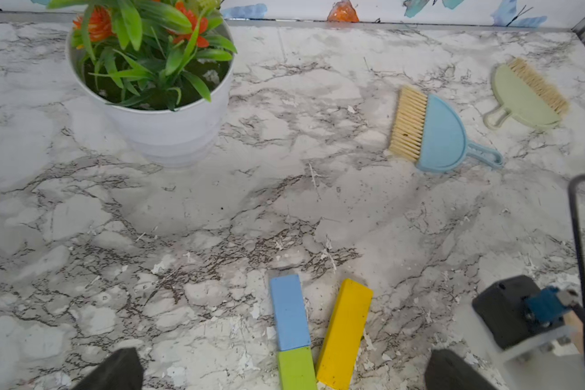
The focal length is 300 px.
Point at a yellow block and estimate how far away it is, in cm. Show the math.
Position in the image: (341, 346)
Endpoints: (327, 331), (360, 340)
Size in the image = √((360 − 327)² + (340 − 331)²) = 34 px
True size ≈ 3.2 cm
Depth = focal length × true size / size in the image = 300 × 3.2 / 34 = 28.2 cm
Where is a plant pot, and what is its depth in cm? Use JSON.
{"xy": [174, 137], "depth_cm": 25.2}
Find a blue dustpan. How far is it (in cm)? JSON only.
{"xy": [445, 145], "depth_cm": 40.3}
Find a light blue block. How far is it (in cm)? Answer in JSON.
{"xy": [290, 314], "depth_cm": 27.8}
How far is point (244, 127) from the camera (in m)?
0.364
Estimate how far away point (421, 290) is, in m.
0.325
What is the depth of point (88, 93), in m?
0.218
